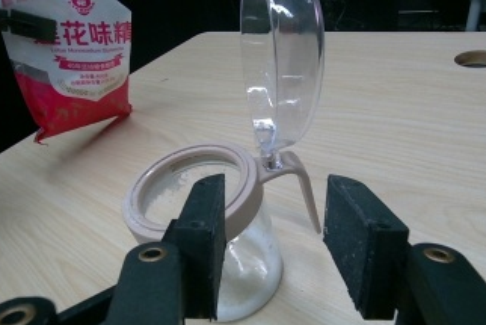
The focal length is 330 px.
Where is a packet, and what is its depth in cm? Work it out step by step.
Location: (70, 70)
Edges: (14, 71), (130, 38)
Apparent span = √((130 − 14)² + (71 − 38)²) = 121 px
True span ≈ 13.4 cm
Distance from the camera = focal length × true span ÷ apparent span = 330 × 13.4 ÷ 121 = 36.5 cm
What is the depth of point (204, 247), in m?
0.073
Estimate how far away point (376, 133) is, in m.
0.327
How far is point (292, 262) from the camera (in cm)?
23.8
